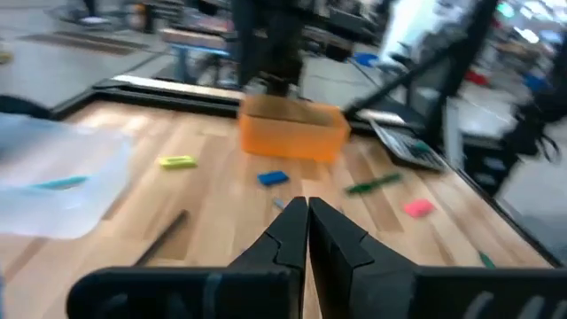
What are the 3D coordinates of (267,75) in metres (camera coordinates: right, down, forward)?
(-0.036, -0.178, 0.593)

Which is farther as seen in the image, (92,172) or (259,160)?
(259,160)

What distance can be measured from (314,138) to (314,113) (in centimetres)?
10.1

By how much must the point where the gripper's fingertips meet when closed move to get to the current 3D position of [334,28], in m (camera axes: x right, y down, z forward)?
(0.039, -0.152, 0.176)

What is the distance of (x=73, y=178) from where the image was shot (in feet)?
1.164

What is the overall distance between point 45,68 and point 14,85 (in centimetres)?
56.6

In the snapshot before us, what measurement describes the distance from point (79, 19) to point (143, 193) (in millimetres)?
5739

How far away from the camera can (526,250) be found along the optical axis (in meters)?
0.386

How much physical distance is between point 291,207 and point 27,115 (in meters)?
0.527

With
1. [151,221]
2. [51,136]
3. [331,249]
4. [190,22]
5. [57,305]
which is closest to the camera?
[331,249]

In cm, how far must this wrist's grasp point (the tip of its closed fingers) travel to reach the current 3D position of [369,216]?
31.1

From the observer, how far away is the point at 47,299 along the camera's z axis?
233mm

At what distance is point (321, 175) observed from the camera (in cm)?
47.3

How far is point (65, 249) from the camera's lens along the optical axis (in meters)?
0.275

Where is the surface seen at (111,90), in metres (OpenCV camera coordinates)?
(-0.364, -0.149, 0.595)

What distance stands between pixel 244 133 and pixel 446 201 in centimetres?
34.8

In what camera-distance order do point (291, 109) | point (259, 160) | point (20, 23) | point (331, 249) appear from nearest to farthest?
point (331, 249)
point (259, 160)
point (291, 109)
point (20, 23)

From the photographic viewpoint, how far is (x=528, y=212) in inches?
84.47

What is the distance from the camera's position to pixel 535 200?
231.4 cm

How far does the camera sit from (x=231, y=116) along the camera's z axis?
2.035ft

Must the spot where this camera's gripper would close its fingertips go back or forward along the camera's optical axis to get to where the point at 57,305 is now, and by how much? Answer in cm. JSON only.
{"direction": "forward", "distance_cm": 12.1}

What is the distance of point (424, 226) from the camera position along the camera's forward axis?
0.396 meters

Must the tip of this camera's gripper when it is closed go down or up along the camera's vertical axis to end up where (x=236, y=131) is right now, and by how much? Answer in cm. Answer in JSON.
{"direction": "up", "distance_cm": 7.9}

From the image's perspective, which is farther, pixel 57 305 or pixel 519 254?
pixel 519 254

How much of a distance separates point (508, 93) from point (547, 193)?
3.043 meters

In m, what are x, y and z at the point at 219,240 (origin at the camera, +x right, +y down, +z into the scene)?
(-0.073, 0.087, 0.317)
